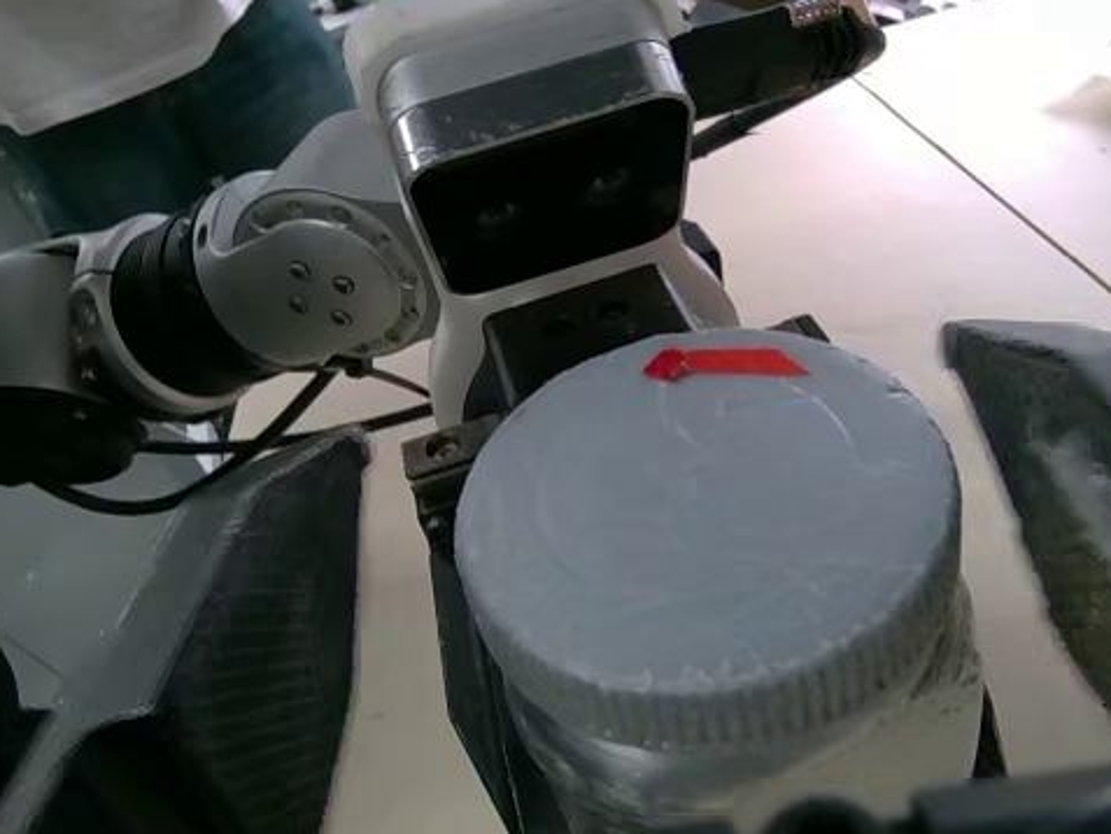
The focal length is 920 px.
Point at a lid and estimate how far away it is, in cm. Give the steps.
Position in the image: (704, 532)
Opposite edges: (457, 555), (957, 523)
Size in pixels = √((957 − 457)² + (555 − 523)²) = 501 px
Actual size ≈ 4.5 cm
Distance from the camera = focal length × actual size ÷ size in pixels = 920 × 4.5 ÷ 501 = 8.3 cm
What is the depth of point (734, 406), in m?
0.093
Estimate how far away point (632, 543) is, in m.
0.083
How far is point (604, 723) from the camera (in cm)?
7.6
